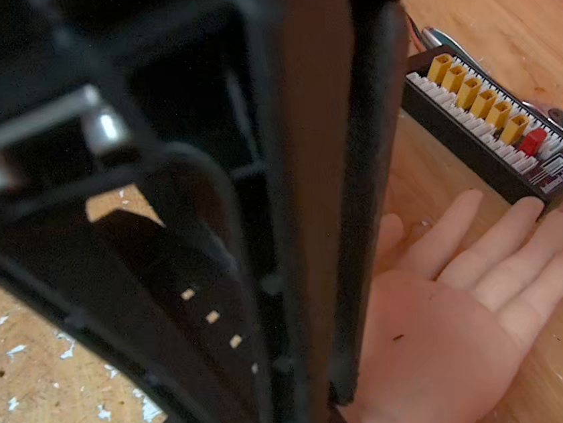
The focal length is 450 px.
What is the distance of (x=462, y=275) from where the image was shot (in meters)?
0.212

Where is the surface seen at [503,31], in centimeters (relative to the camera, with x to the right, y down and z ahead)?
(21.4, -15.9, 43.1)

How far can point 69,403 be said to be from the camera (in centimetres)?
17.8

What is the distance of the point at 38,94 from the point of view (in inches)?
2.05

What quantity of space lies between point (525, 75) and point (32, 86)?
1.380 feet

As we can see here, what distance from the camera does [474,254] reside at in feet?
0.731

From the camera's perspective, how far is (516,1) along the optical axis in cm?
48.0

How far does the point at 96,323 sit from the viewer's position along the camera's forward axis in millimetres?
72

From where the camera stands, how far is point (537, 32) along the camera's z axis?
44.1cm

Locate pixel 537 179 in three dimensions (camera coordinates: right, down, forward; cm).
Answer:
(16.0, -1.9, 26.7)

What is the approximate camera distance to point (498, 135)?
11.83 inches

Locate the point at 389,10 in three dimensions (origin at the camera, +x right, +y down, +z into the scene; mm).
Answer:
(18, -30, 77)

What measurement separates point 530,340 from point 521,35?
336 millimetres

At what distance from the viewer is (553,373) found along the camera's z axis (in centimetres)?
20.1

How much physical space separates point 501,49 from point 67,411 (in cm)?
42.3
